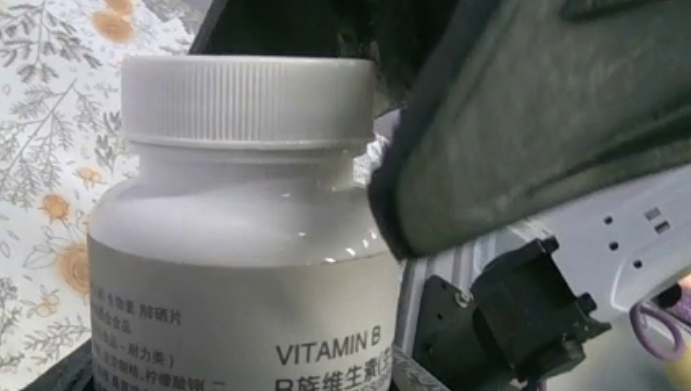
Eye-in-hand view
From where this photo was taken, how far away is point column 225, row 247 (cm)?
9.1 cm.
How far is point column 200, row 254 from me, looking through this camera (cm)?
9.0 cm.
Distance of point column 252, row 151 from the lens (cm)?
9.3 cm.
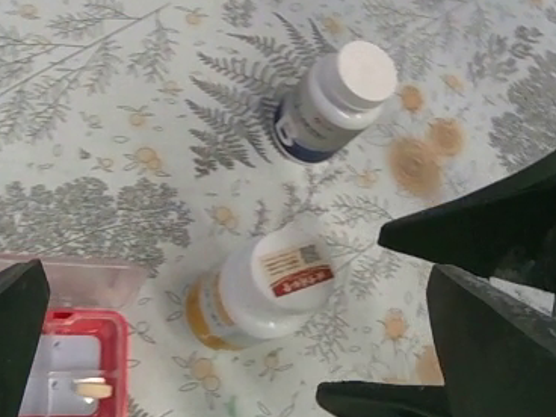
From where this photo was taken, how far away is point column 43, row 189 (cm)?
36.7 cm.
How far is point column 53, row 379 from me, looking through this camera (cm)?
33.5 cm.
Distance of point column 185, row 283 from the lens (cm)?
38.4 cm.
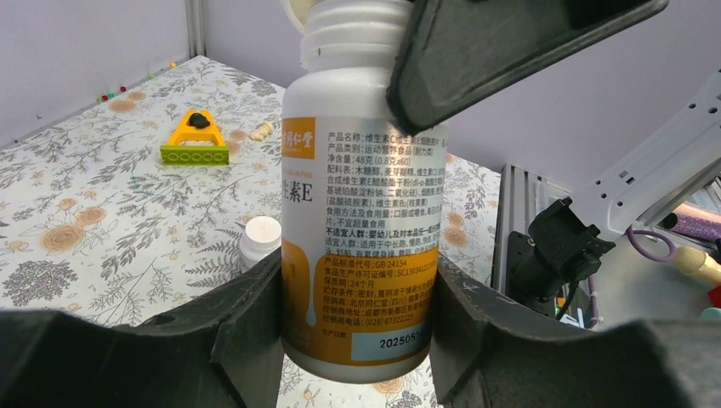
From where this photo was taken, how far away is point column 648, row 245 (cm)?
67.4 cm.
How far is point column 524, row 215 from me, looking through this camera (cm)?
66.7 cm.
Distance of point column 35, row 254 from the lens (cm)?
41.0 cm.
